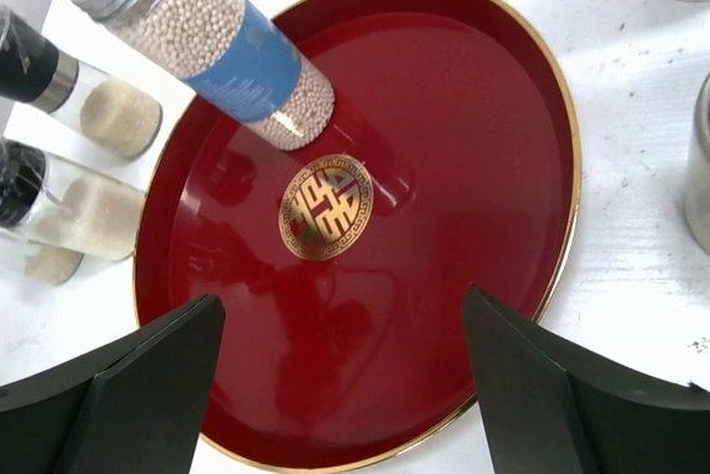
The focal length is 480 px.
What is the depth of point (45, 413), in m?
0.066
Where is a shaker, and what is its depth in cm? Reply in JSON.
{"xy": [21, 189], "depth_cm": 31.8}
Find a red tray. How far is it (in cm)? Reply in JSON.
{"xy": [343, 367], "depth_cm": 26.4}
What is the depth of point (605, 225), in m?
0.222
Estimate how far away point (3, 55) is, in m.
0.325
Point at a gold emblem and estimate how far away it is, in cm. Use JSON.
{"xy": [326, 199], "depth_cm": 30.4}
